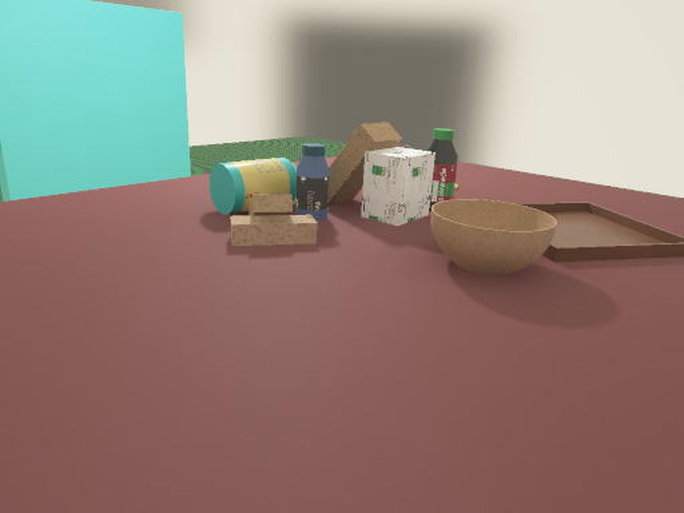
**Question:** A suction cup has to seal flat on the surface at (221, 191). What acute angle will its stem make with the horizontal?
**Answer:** 0°

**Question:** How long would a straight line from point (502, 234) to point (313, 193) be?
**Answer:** 27.8 centimeters

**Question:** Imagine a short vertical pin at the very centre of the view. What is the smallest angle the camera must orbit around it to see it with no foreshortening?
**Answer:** 20°

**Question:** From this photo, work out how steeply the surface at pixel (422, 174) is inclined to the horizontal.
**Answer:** 90°

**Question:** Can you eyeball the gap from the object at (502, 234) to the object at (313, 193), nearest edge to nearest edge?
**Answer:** 16.9 centimeters

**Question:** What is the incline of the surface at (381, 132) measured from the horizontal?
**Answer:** 38°

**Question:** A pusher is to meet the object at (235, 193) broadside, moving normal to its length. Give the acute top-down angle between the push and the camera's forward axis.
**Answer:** 43°

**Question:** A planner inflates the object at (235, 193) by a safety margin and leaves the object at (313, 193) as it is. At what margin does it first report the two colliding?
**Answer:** 2.1 centimeters

